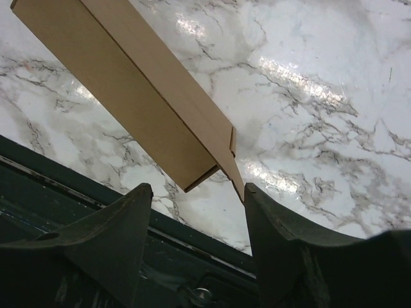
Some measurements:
[request] Estimate how far the paper box at <129, 96> sits to the left or right of the gripper tips. Give it in mm. Return JSON. Count right as positive.
[reply] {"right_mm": -49}
[request] How much approach distance remains between the fingertips and the paper box at <129, 96> (mm)? Return JSON.
[reply] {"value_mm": 67}
